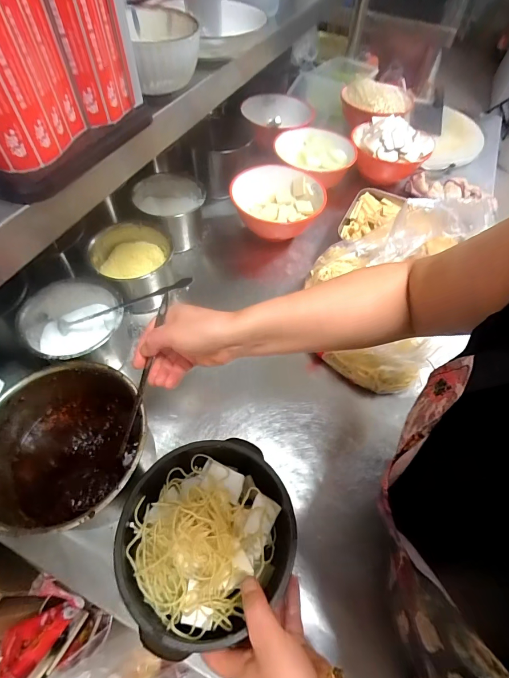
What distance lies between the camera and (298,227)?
627 millimetres

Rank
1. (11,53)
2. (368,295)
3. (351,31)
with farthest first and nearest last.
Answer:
(351,31), (368,295), (11,53)

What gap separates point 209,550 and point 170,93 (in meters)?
0.494

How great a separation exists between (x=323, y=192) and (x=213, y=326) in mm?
447

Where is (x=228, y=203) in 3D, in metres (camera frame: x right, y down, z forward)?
(-0.059, -0.311, 0.773)

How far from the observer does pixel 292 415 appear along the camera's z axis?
1.645 ft

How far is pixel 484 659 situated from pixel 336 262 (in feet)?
1.681

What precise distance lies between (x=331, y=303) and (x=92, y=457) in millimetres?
336

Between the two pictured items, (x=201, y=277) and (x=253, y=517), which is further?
(x=201, y=277)

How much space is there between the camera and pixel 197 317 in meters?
0.340

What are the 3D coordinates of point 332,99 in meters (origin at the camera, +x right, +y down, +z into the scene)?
(0.220, -0.669, 0.940)

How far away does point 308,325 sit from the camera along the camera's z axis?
0.357 metres

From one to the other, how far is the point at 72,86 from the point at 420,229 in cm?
52.7

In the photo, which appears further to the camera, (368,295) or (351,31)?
(351,31)

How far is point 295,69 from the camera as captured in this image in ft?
3.119

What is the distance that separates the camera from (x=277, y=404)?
20.04 inches

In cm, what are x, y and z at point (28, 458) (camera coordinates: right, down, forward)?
(-27.0, 14.3, 40.8)

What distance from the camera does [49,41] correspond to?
10.15 inches

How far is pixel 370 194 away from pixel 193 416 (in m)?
0.592

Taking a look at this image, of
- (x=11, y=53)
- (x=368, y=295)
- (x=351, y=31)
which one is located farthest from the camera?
(x=351, y=31)

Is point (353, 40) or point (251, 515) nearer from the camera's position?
point (251, 515)

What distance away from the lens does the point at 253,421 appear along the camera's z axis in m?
0.494

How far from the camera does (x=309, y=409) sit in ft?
1.668
